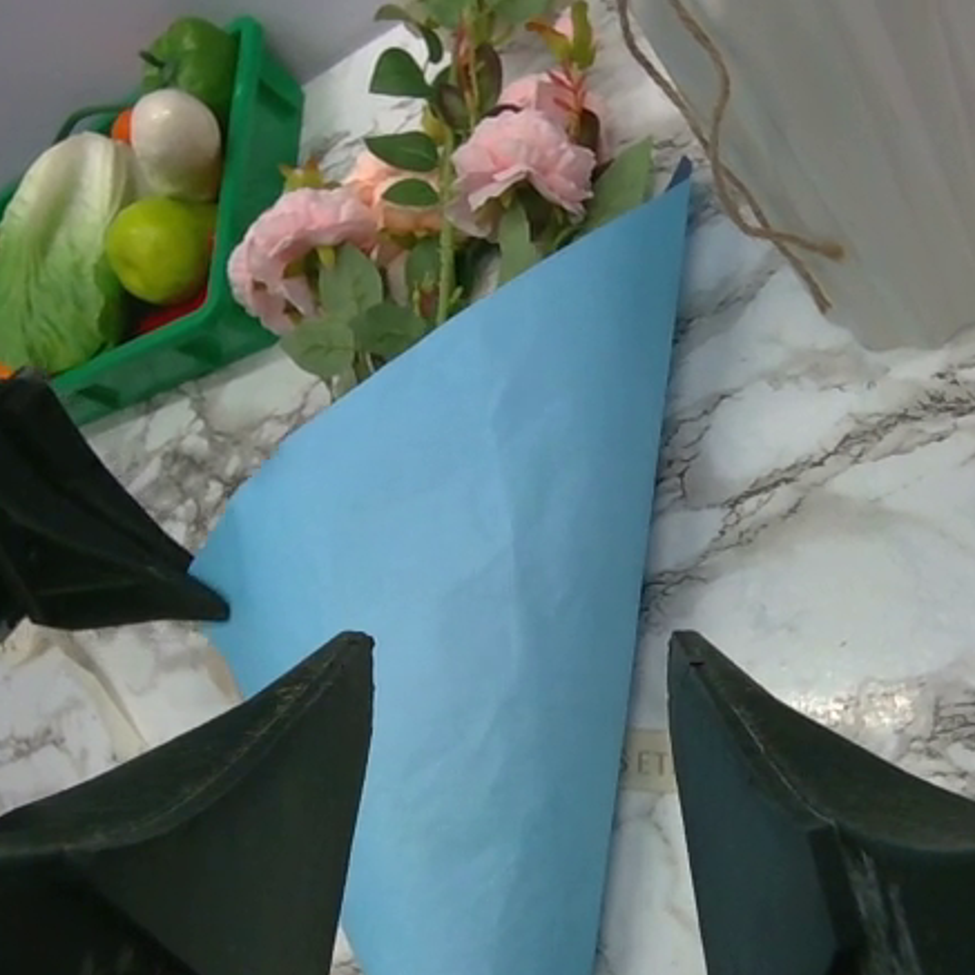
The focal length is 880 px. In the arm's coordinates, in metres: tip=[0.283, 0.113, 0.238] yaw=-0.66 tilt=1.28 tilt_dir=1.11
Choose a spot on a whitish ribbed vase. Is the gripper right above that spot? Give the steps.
Whitish ribbed vase: pixel (866, 141)
Spot straight below the gripper: (871, 758)
Gap right in the image ≈ 0.055 m
Gap up in the image ≈ 0.153 m
Image right, in the arm's axes = (cos(yaw), sin(yaw)) = (cos(-0.66), sin(-0.66)) = (0.790, -0.613)
Image up, in the arm's axes = (-sin(yaw), cos(yaw)) = (0.613, 0.790)
Move = gap right × image right + gap up × image up = 0.055 × (0.790, -0.613) + 0.153 × (0.613, 0.790) = (0.137, 0.087) m
New position = tip + move = (0.283, 0.113) + (0.137, 0.087) = (0.420, 0.200) m
Length of the move = √(0.137² + 0.087²) = 0.162 m
Lined up (within 0.02 m)? 0.162 ≥ 0.02, so no
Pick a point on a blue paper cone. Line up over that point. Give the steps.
Blue paper cone: pixel (460, 514)
Spot straight below the gripper: (871, 758)
Gap right in the image ≈ -0.131 m
Gap up in the image ≈ 0.100 m
Image right, in the arm's axes = (cos(yaw), sin(yaw)) = (cos(-0.66), sin(-0.66)) = (0.790, -0.613)
Image up, in the arm's axes = (-sin(yaw), cos(yaw)) = (0.613, 0.790)
Move = gap right × image right + gap up × image up = -0.131 × (0.790, -0.613) + 0.100 × (0.613, 0.790) = (-0.042, 0.159) m
New position = tip + move = (0.283, 0.113) + (-0.042, 0.159) = (0.241, 0.272) m
Length of the move = √((-0.042)² + 0.159²) = 0.164 m
Lined up to begin with (within 0.02 m)? 0.164 ≥ 0.02, so no
